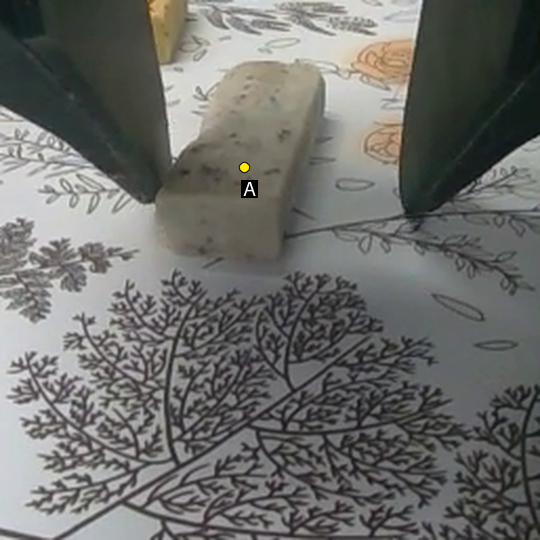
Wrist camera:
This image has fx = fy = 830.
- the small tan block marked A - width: 2.1 centimeters
